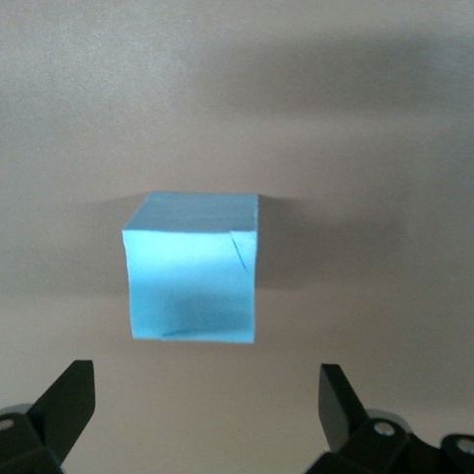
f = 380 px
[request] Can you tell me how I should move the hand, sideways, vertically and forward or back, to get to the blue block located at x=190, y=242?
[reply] Relative to the jaws and in their own frame, the blue block located at x=190, y=242 is 0.7 cm to the left, 6.2 cm up and 0.3 cm forward.
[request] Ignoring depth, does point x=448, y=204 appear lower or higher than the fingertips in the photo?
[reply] In the photo, point x=448, y=204 appears higher than the fingertips.
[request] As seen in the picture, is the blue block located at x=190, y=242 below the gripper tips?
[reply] No.
